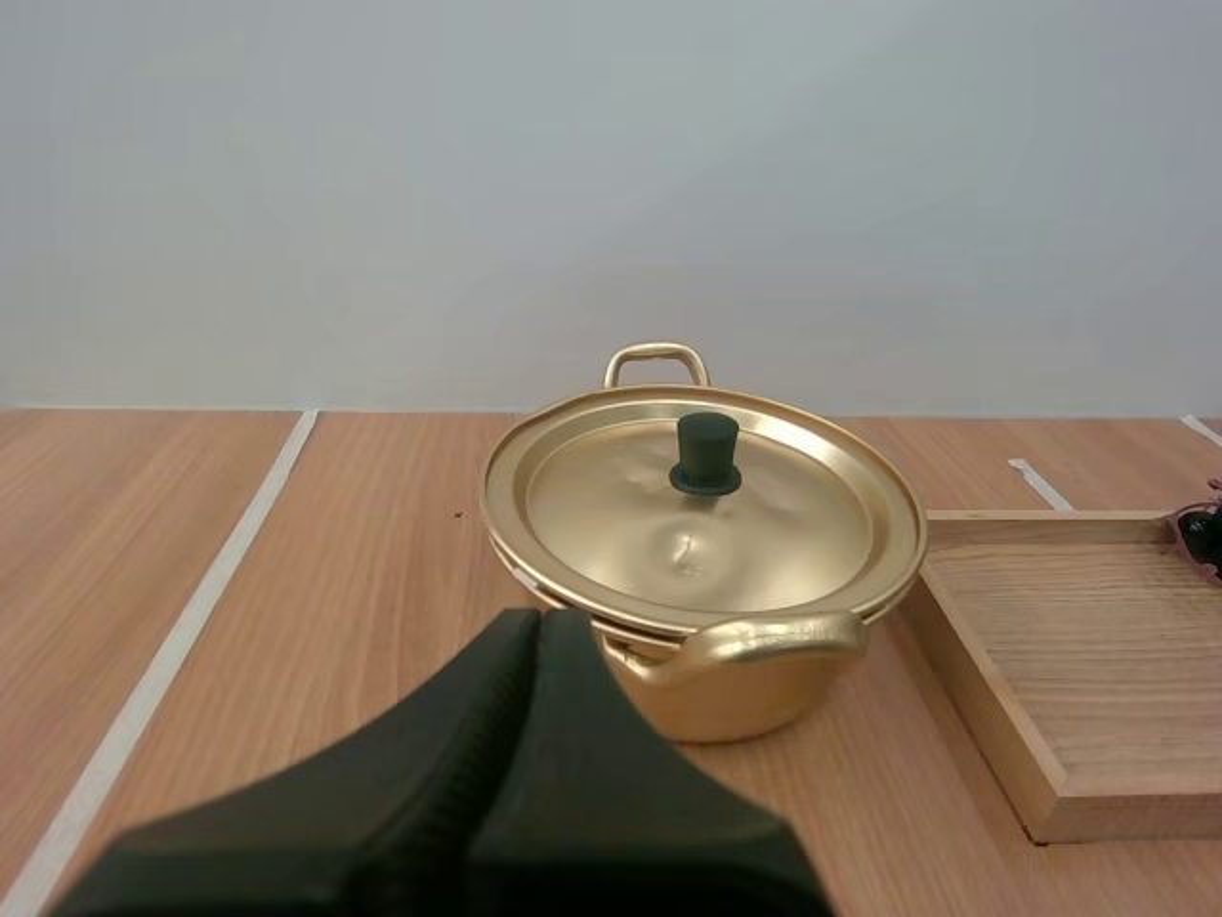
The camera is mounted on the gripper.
At which pixel can you see the black knob, and how far away, in centimetres? Answer "not visible" if you can't see it.
(705,457), 27 cm

